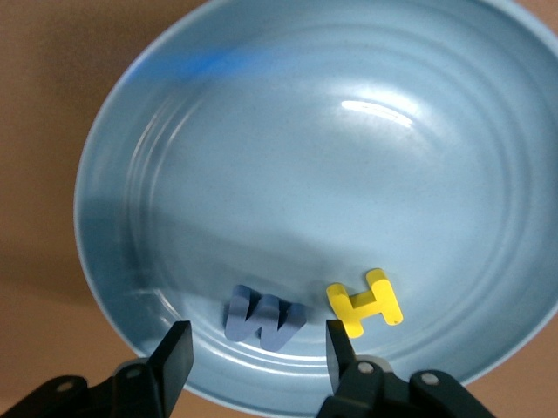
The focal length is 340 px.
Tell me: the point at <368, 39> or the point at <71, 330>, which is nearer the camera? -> the point at <368, 39>
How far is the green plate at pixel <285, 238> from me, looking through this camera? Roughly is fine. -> No green plate in view, so I can't say.
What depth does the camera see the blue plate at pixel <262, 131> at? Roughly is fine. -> 13 cm
